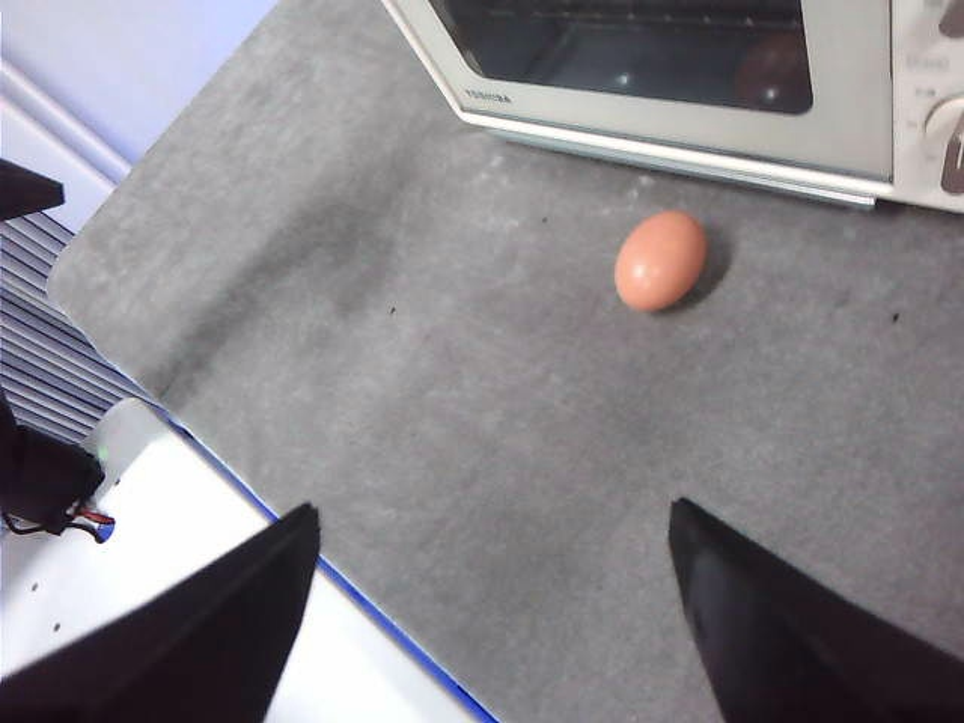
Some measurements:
the egg L/R - Right
the egg depth value - 13.8 inches
